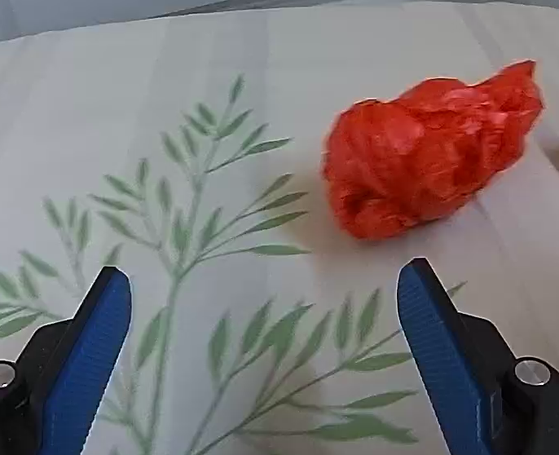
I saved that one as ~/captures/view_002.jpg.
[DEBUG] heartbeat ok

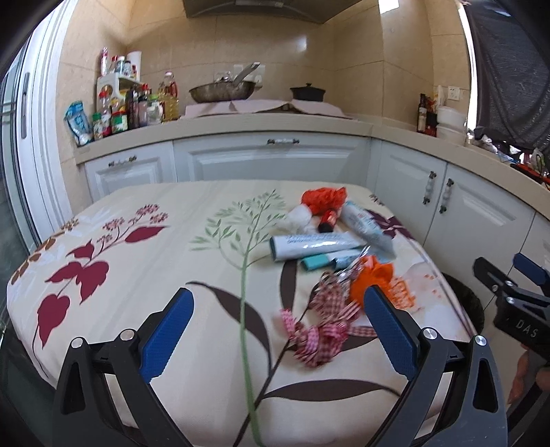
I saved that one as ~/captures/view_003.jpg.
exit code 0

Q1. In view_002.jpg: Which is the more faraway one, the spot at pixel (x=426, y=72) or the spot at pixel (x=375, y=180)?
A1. The spot at pixel (x=426, y=72).

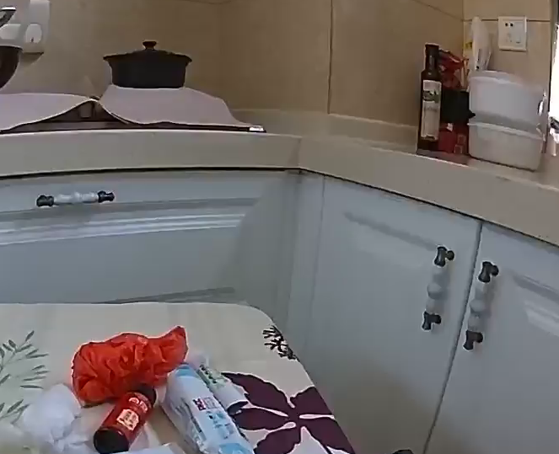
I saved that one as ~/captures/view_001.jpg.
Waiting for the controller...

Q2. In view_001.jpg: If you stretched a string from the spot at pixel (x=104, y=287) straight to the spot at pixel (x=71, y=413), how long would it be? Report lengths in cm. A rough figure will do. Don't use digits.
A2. Fifty-four centimetres.

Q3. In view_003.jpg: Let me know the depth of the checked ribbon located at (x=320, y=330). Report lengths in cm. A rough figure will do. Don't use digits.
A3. Fourteen centimetres.

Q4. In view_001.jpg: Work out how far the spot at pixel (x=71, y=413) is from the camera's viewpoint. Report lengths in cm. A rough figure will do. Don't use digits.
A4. Twenty-eight centimetres.

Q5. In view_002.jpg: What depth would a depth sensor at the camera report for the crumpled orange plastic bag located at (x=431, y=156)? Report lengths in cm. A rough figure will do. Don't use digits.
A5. Fifteen centimetres.

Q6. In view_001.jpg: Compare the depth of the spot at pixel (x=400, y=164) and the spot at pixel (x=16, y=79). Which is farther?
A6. The spot at pixel (x=16, y=79).

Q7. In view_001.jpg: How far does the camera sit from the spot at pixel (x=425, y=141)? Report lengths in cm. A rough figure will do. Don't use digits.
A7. One hundred eleven centimetres.

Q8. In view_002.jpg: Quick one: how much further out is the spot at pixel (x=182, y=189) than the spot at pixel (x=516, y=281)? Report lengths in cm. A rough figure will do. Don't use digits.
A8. Four centimetres.

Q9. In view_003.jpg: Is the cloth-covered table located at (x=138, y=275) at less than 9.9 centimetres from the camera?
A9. Nope.

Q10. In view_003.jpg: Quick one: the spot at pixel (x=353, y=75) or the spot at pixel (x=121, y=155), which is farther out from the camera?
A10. The spot at pixel (x=353, y=75).

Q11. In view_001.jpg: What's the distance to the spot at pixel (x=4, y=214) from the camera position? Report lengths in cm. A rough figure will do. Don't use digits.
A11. Sixty-nine centimetres.

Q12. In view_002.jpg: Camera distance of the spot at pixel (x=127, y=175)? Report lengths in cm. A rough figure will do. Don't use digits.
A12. Twenty-one centimetres.

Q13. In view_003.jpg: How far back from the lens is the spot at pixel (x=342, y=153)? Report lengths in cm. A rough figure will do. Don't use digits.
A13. Eighty-two centimetres.

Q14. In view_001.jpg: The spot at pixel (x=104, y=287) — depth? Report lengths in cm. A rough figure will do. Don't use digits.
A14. Eighty centimetres.

